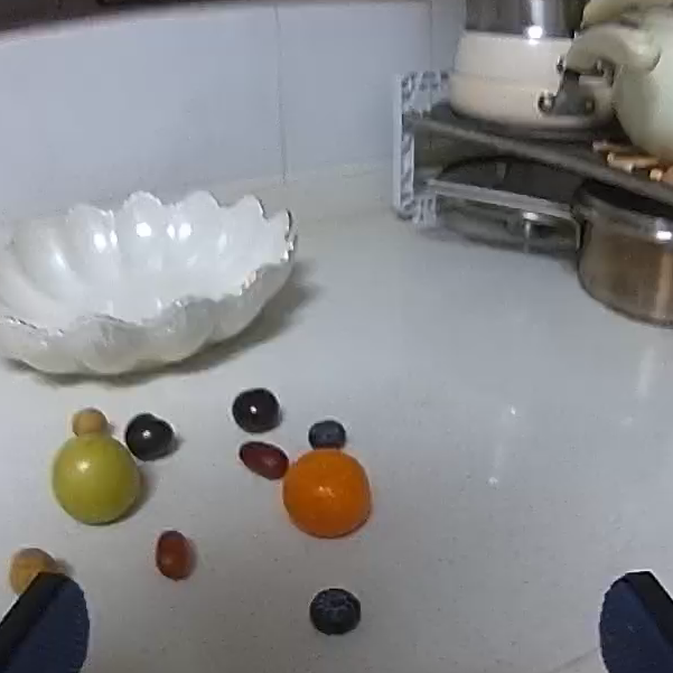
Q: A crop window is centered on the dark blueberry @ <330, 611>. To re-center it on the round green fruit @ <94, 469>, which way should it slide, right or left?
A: Left
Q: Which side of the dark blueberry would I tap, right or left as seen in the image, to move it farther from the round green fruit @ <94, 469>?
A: Left
